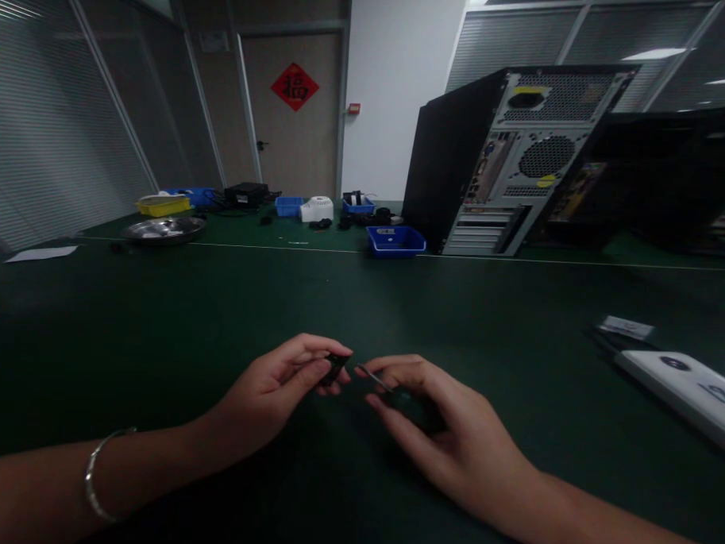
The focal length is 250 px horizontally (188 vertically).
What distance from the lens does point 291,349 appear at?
8.48 inches

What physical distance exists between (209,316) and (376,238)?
0.47m

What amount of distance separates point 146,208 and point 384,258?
0.87m

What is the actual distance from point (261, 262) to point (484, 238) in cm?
52.1

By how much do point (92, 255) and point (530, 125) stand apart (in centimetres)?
97.3

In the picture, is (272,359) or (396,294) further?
(396,294)

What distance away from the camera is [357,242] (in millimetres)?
648

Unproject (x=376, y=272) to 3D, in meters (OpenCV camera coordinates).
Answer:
(0.031, 0.000, 0.587)

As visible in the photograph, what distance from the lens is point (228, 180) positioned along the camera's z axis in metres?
3.06

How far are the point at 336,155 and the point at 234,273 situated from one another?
2835 millimetres

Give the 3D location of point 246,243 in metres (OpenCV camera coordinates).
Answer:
(-0.303, -0.098, 0.605)

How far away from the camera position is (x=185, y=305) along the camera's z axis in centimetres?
51.8

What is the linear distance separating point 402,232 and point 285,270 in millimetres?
315

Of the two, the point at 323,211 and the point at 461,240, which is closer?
the point at 461,240

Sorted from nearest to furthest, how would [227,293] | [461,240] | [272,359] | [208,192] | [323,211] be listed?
[272,359] → [227,293] → [461,240] → [323,211] → [208,192]

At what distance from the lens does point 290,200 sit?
88.7cm

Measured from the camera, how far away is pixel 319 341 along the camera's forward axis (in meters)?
0.23

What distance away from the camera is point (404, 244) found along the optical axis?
62.5 centimetres

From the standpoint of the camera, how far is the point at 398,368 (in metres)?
0.20

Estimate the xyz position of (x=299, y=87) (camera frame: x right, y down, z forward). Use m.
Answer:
(-0.645, -2.566, 2.308)

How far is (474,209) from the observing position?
1.768 ft

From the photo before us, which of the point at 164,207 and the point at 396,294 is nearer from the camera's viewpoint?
the point at 396,294

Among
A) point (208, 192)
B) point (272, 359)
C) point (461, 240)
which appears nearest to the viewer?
point (272, 359)
